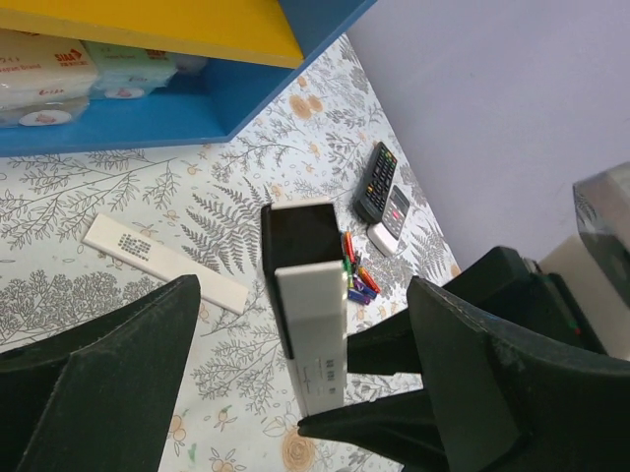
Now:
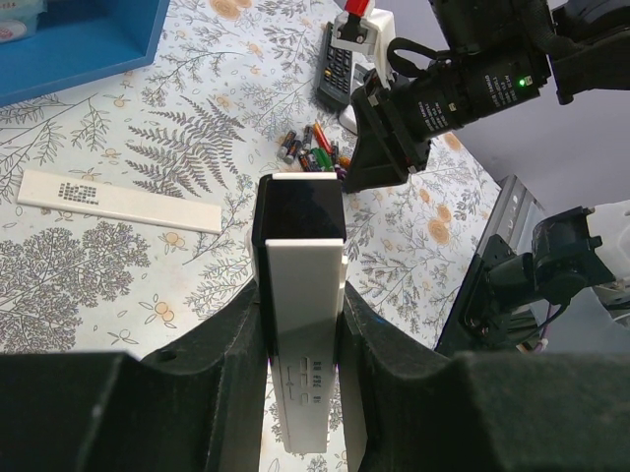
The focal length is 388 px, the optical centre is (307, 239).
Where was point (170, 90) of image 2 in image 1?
[236, 170]
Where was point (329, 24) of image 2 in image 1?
[380, 143]
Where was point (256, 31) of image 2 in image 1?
[319, 134]
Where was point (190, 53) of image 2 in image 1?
[261, 140]
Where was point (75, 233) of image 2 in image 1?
[119, 282]
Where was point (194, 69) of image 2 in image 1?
[261, 155]
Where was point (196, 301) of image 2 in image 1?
[202, 375]
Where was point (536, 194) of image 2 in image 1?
hidden
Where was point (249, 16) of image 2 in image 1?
[318, 119]
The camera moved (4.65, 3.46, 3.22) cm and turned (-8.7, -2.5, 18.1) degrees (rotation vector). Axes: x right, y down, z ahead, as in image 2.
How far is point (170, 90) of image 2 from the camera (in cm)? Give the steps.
In image 1: (236, 170)
Lens distortion: small
Without the rotation = (236, 170) rotated by (8.7, 2.5, -18.1) degrees = (223, 133)
Parallax in x = 223 - 170 = 53 px
Pixels from centre = 223 - 307 = -84 px
Depth = (focal length * move right - pixels from centre * move ahead) / parallax = (388 * 4.65 - (-84) * 3.22) / 53 = (1804.2 - (-270.48)) / 53 = 2074.68 / 53 = 39.1 cm
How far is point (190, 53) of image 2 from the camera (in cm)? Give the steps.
In image 1: (261, 140)
Lens distortion: small
Without the rotation = (261, 140) rotated by (8.7, 2.5, -18.1) degrees = (237, 94)
Parallax in x = 237 - 190 = 47 px
Pixels from centre = 237 - 307 = -70 px
Depth = (focal length * move right - pixels from centre * move ahead) / parallax = (388 * 4.65 - (-70) * 3.22) / 47 = (1804.2 - (-225.4)) / 47 = 2029.6 / 47 = 43.2 cm
